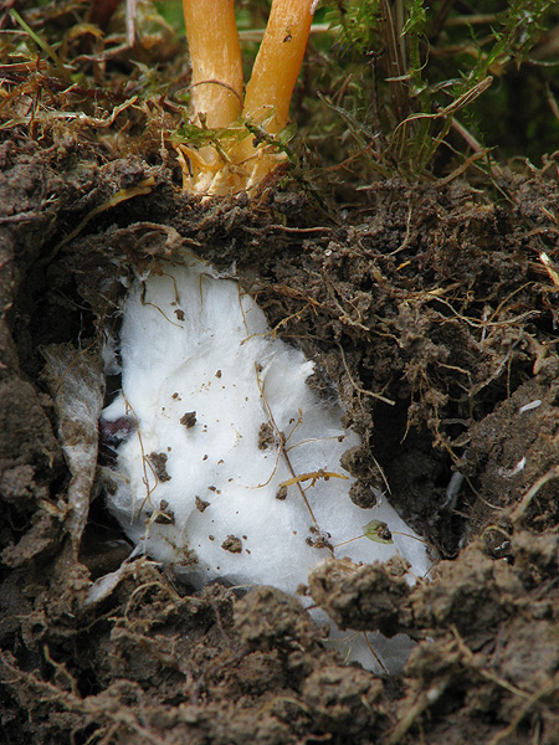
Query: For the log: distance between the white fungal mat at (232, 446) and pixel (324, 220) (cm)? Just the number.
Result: 3
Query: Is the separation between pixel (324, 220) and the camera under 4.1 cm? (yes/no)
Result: No
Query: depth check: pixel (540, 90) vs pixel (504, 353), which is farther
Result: pixel (540, 90)
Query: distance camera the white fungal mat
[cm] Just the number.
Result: 8
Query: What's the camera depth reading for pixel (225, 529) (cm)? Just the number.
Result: 8
